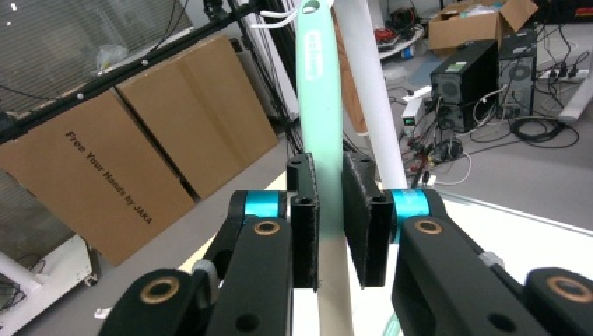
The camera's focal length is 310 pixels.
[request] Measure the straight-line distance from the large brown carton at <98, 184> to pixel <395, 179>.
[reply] about 1.95 m
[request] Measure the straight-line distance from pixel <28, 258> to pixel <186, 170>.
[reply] about 1.43 m
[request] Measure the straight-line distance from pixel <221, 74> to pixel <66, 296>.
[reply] about 1.70 m
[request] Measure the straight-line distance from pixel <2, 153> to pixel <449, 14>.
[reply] about 3.07 m
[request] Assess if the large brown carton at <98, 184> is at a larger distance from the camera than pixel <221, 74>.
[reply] no
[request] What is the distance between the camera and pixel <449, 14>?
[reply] about 2.44 m
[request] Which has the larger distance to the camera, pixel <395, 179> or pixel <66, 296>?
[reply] pixel <66, 296>
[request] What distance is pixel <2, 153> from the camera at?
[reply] about 1.48 m
